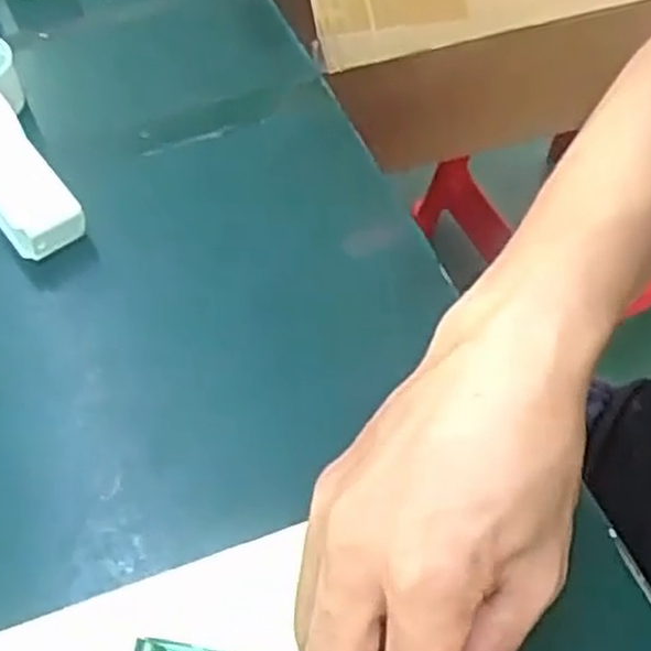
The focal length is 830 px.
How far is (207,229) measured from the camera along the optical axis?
1.414 ft

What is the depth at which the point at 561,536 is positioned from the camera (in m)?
0.271

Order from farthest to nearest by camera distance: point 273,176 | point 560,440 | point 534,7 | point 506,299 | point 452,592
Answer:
point 534,7, point 273,176, point 506,299, point 560,440, point 452,592

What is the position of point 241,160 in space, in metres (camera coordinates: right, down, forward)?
(-0.045, -0.090, 0.453)

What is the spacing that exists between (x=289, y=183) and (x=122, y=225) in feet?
0.296

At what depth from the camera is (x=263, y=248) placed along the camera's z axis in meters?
0.425

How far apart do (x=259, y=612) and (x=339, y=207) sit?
0.210 meters

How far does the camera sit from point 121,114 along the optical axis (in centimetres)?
47.4

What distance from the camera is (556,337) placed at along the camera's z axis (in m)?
0.279

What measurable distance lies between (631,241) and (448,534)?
0.131 metres

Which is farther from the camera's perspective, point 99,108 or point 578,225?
point 99,108

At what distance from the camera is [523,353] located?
0.277 meters

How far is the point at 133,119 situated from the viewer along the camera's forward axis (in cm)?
47.0

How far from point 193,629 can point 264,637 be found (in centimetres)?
2.7

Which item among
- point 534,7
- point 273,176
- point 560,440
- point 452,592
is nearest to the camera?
point 452,592

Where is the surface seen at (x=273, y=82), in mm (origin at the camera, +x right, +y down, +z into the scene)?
(-30, -140, 482)

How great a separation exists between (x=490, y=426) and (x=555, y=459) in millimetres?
23

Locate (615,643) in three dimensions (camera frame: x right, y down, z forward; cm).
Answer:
(11.0, 12.1, 31.9)

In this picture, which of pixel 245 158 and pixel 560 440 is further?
pixel 245 158

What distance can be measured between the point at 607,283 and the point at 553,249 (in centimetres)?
2.7

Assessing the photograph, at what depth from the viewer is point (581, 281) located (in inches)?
11.39

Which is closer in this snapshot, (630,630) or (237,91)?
(630,630)

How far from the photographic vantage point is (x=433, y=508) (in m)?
0.246
